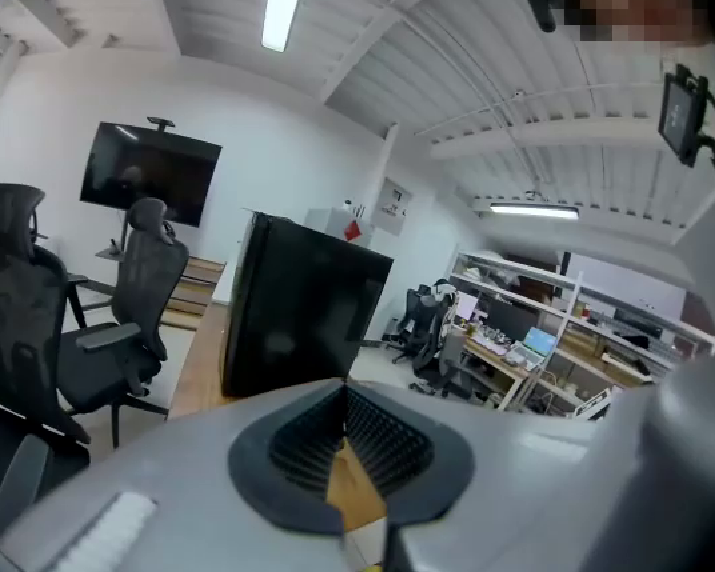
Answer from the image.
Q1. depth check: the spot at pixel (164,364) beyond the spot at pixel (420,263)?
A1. No.

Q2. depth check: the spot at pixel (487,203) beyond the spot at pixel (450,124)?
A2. Yes.

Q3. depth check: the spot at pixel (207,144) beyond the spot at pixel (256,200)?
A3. No.

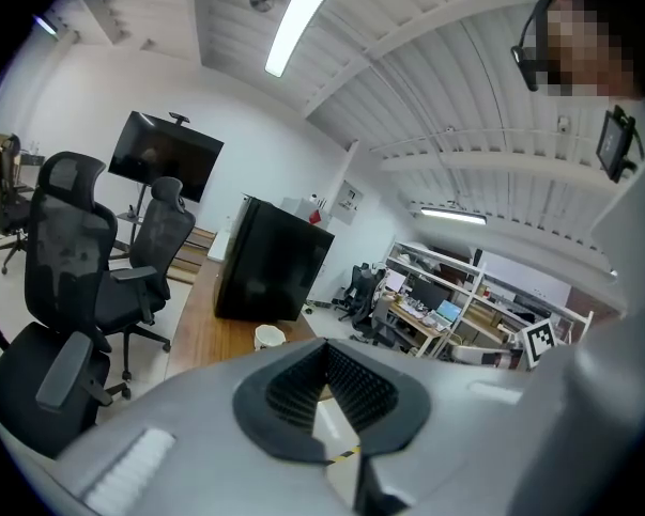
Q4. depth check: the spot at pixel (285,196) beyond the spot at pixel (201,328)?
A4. Yes.

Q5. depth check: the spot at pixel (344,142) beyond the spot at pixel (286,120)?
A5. Yes.

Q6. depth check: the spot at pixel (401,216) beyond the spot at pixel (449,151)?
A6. Yes.

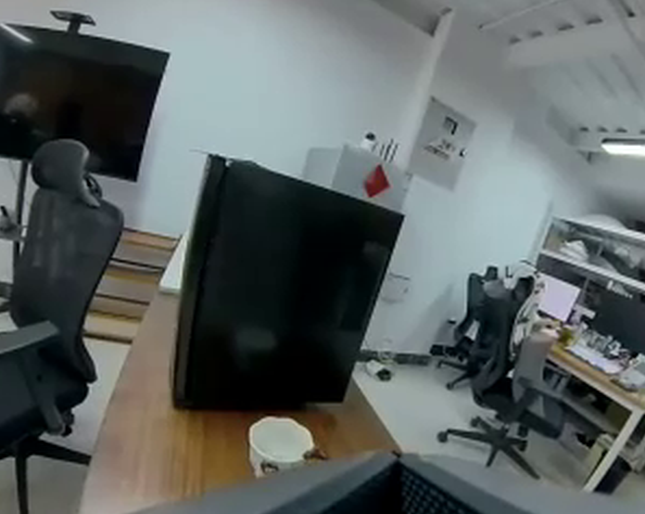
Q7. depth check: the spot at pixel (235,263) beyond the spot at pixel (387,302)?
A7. No.

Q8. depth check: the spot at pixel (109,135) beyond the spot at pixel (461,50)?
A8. No.

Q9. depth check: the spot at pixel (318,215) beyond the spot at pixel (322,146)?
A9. No.

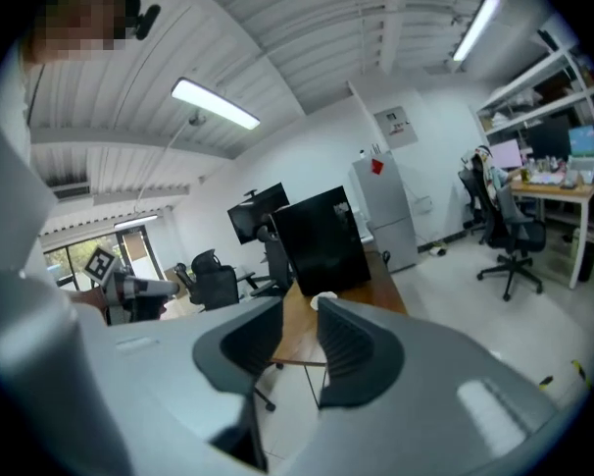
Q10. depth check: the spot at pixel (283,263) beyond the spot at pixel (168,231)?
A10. No.

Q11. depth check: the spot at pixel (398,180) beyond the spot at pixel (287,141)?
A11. No.

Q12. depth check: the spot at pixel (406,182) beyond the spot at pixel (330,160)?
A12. No.

